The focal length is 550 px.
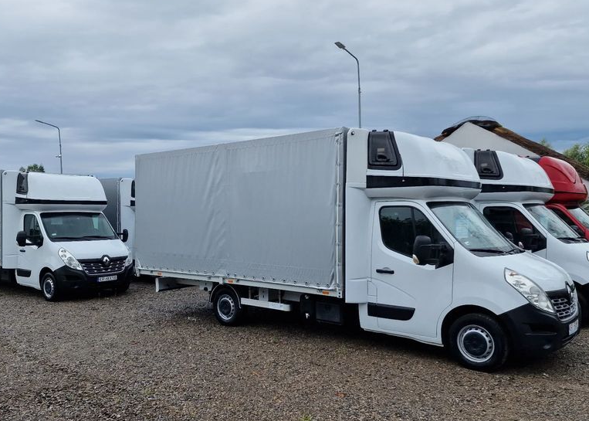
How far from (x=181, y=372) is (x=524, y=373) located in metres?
4.06

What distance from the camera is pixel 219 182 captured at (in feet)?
29.3

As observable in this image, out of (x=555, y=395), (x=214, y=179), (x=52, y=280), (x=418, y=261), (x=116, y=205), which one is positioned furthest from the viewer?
(x=116, y=205)

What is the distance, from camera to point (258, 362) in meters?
7.09

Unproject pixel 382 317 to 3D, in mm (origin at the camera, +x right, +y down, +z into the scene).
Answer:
(1154, 1401, 7266)

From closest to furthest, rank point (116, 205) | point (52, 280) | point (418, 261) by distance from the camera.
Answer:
point (418, 261)
point (52, 280)
point (116, 205)

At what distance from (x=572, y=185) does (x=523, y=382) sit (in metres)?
6.93

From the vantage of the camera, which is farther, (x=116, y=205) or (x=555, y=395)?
(x=116, y=205)

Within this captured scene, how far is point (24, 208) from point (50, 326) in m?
4.37

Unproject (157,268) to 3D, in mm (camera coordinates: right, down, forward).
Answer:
(-2486, 1053, 9901)

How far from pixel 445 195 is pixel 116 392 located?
481 centimetres

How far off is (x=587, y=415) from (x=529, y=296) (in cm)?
141

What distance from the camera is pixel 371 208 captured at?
7.41 m

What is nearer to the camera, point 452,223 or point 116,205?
point 452,223

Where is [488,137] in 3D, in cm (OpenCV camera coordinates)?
(722, -274, 2068)

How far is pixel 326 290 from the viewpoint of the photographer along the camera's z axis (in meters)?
7.49

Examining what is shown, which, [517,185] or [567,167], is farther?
[567,167]

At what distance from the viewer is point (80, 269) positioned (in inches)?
467

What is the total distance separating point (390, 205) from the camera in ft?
23.9

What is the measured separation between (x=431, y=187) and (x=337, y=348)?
2602 millimetres

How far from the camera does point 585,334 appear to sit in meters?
8.60

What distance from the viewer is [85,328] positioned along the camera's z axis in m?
9.24

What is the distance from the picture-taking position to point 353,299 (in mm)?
7369
